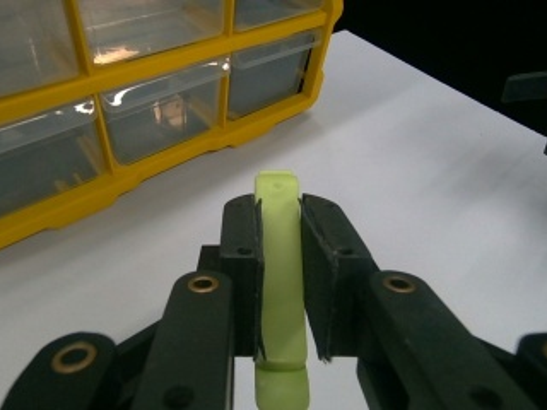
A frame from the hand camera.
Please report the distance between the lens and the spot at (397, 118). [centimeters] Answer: 48.2 cm.
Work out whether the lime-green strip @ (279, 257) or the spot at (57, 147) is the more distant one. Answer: The spot at (57, 147) lies farther out.
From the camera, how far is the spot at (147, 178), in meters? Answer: Depth: 0.351 m.
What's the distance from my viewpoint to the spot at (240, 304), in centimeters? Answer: Looks like 7.7 cm.
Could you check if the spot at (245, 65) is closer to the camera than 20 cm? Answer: No.
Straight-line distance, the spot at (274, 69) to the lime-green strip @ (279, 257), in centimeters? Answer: Straight line: 32.9 cm.
